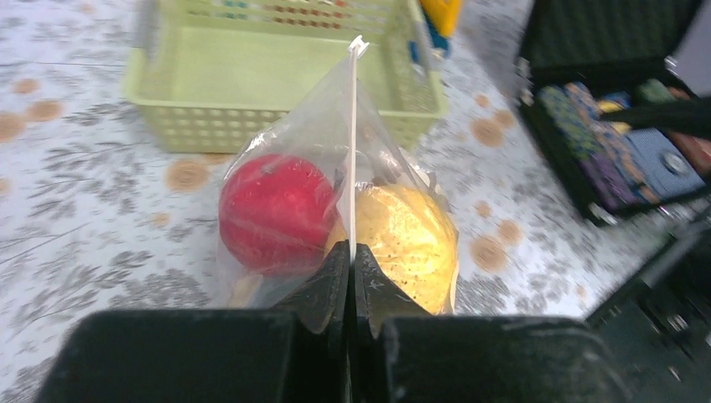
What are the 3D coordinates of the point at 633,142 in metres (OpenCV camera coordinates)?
(0.372, -0.085, 0.480)

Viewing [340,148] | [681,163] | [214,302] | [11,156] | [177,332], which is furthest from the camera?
[681,163]

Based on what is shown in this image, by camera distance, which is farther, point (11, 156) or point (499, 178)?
point (499, 178)

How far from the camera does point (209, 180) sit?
36.6cm

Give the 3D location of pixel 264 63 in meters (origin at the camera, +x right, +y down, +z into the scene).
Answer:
(-0.116, -0.177, 0.449)

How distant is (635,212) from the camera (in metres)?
0.410

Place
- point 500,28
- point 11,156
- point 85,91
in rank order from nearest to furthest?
point 11,156 → point 85,91 → point 500,28

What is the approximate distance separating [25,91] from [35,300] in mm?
228

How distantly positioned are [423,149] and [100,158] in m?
0.348

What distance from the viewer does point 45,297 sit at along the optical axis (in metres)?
0.291

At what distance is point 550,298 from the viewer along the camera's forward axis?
38.2 cm

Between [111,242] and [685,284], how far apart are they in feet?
1.990

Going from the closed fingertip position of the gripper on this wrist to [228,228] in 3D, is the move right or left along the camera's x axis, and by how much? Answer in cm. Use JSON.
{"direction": "left", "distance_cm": 6.6}

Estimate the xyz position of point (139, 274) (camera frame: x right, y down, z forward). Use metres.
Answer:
(-0.191, 0.060, 0.313)

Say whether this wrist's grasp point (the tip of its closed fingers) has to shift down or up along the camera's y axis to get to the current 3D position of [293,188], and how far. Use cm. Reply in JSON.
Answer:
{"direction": "up", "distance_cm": 2.7}

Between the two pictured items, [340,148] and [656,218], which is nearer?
[340,148]

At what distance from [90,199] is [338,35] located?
348 millimetres

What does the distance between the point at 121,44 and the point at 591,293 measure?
2.010ft

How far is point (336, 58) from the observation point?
47.7 cm

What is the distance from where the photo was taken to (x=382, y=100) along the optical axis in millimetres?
462

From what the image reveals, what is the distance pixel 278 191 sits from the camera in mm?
186

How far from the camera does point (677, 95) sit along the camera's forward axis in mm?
530

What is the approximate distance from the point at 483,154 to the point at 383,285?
15.67 inches

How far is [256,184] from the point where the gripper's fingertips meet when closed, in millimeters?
71

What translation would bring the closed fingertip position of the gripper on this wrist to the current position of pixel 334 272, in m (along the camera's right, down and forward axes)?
(-0.005, 0.001, -0.041)

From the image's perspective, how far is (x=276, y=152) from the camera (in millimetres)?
207
